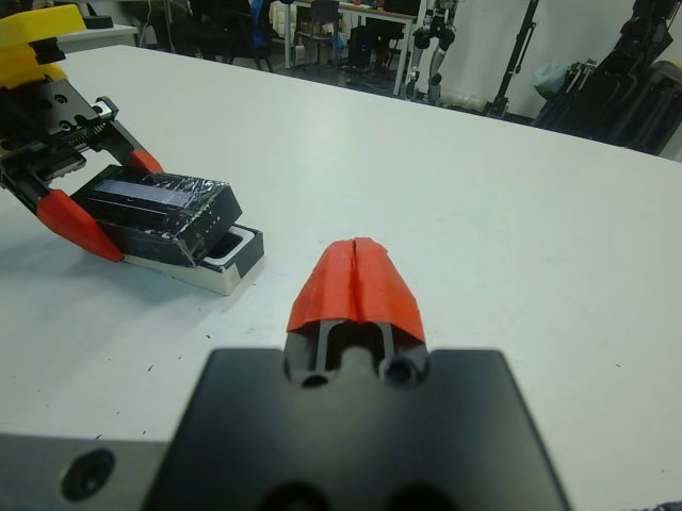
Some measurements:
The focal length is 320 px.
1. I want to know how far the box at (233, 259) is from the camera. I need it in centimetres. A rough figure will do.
20 cm
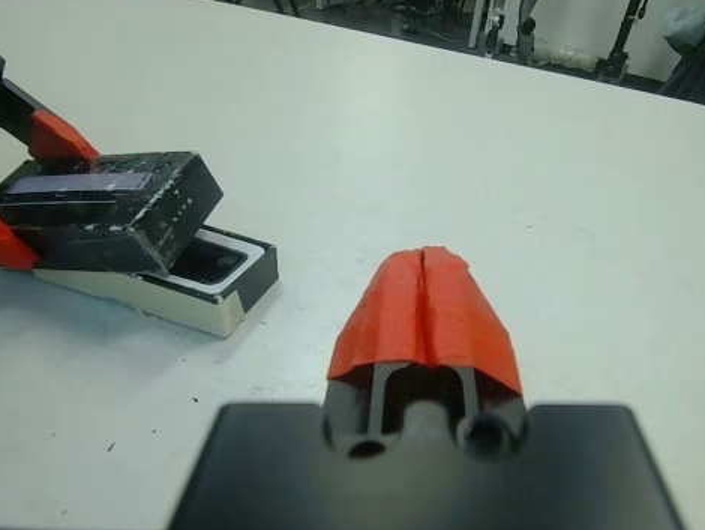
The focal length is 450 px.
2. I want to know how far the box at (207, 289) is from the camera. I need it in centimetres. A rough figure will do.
20 cm
